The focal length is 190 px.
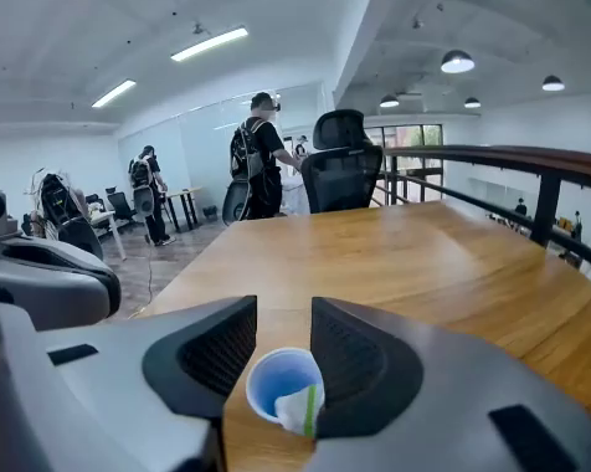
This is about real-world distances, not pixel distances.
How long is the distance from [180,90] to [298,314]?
4656mm

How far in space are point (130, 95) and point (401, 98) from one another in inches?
280.80

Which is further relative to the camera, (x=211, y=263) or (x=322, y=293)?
(x=211, y=263)

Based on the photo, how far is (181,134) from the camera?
10.636 feet

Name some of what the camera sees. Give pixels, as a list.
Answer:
- straw (309, 406)
- blue cup (275, 375)
- dark brown handrail (510, 155)
- railing (544, 214)

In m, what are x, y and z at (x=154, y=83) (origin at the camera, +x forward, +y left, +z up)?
(2.659, 3.109, 3.261)

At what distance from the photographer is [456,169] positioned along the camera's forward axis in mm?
5782

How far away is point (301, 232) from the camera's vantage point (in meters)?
0.66

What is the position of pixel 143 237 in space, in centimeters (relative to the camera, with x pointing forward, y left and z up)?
(308.9, 300.1, -11.8)

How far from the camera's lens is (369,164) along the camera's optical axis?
92.0 cm

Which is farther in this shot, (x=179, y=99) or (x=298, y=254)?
(x=179, y=99)

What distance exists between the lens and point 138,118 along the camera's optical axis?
306.3 centimetres

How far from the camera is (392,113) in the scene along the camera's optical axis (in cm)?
493.7

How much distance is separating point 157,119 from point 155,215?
2541 millimetres

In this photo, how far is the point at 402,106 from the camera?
175.84 inches

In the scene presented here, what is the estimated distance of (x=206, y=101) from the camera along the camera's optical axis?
9.620 feet

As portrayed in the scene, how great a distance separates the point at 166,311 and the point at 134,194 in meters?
2.72

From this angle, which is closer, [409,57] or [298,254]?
[298,254]
